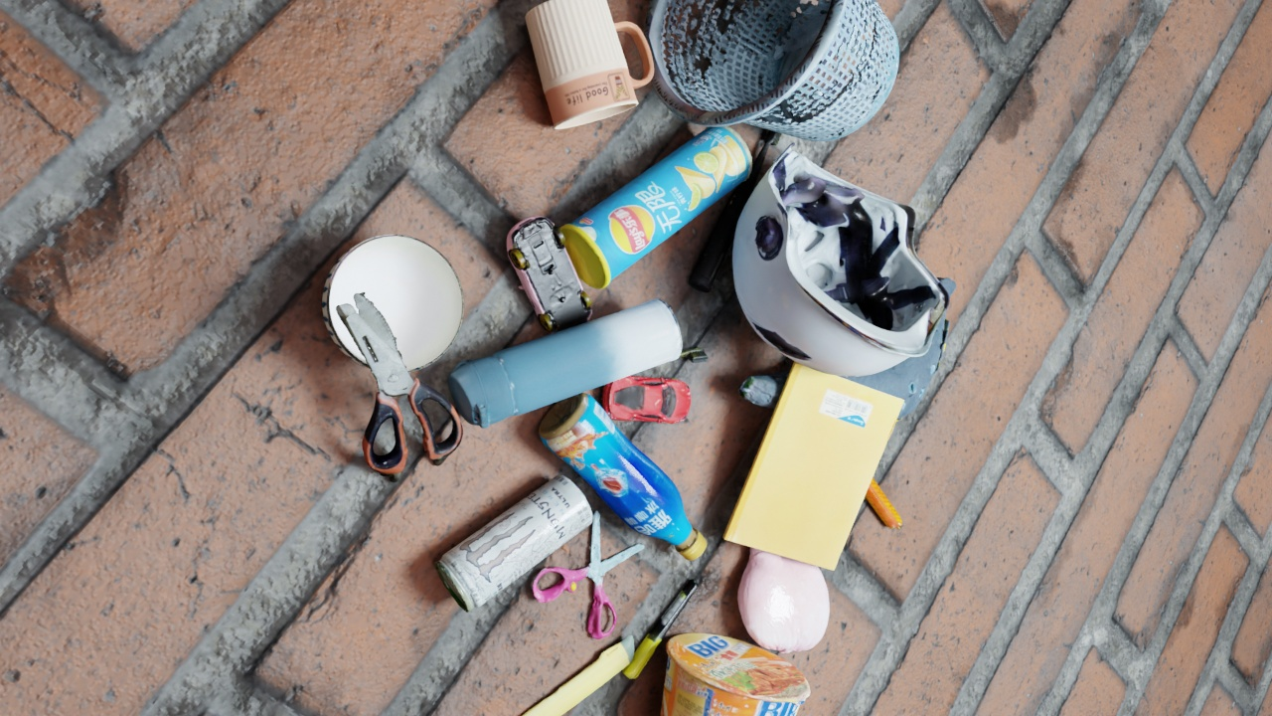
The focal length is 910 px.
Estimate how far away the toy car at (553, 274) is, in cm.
87.6
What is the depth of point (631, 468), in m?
0.881
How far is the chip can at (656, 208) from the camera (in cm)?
91.3
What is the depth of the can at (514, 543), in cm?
85.5
